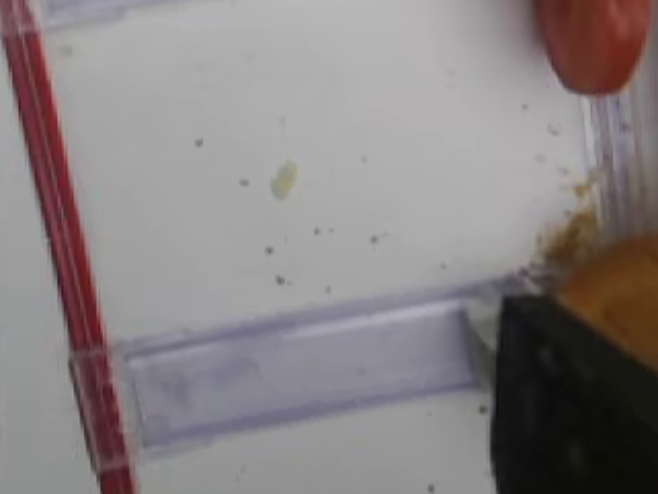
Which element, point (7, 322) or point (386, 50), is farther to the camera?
point (386, 50)

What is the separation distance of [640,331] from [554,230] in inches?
1.65

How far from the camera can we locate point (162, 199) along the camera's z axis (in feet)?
0.984

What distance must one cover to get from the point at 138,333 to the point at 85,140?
6.3cm

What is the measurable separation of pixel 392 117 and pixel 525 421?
20.6 cm

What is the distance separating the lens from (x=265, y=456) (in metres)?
0.329

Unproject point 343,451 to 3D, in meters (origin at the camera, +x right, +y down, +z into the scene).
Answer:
(0.004, 0.065, 0.331)

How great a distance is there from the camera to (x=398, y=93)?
29.8 centimetres

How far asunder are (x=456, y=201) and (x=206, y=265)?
0.079 metres

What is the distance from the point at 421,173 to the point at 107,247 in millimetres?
98

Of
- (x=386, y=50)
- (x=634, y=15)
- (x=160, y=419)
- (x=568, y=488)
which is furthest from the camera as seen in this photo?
(x=160, y=419)

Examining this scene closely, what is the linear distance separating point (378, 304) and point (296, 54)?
0.270 feet

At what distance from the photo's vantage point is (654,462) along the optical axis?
0.086 m

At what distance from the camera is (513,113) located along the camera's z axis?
304mm

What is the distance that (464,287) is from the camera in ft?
1.045

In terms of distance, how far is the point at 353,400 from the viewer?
326mm

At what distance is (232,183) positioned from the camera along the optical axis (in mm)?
301

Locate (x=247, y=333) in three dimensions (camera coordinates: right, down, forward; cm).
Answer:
(-2.6, 2.7, 31.6)

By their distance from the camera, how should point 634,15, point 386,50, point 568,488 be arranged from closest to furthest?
1. point 568,488
2. point 634,15
3. point 386,50

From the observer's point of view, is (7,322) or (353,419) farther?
(353,419)

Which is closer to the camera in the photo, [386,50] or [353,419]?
[386,50]

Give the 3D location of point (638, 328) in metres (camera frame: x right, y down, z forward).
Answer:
(0.084, 0.022, 0.290)

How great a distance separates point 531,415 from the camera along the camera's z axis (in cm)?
10.1
